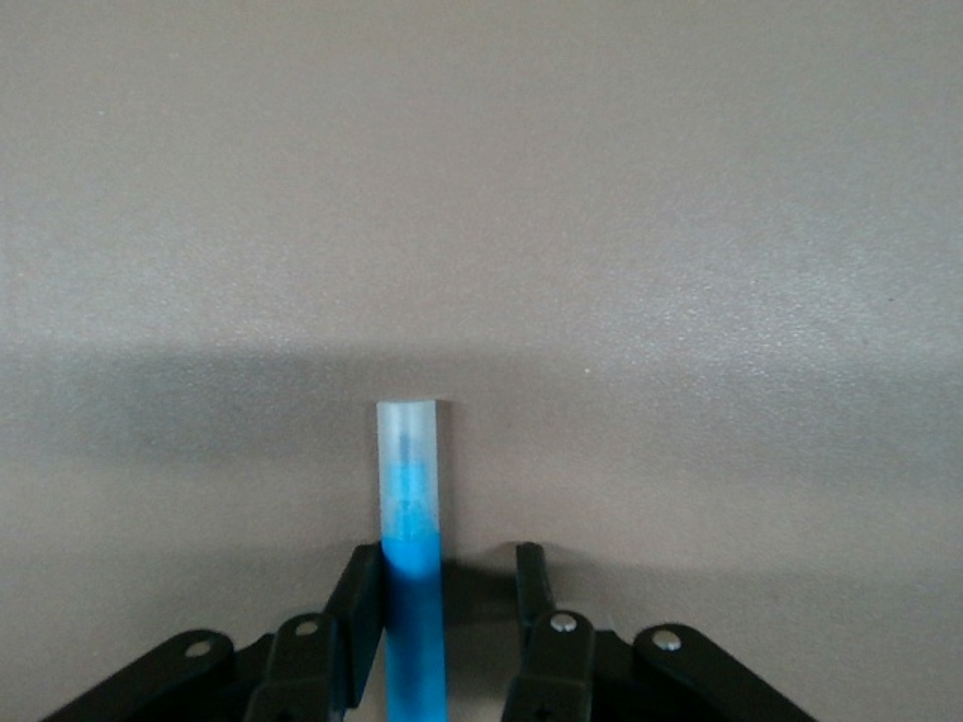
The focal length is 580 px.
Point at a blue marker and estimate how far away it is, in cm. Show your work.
Location: (407, 421)
Edges: (387, 562), (439, 560)
Apparent size = √((439 - 387)² + (562 - 560)²) = 52 px
Real size ≈ 1.3 cm
Depth = focal length · real size / apparent size = 580 · 1.3 / 52 = 14.5 cm
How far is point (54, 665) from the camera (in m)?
0.161
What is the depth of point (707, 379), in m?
0.152
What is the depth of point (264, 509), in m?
0.158
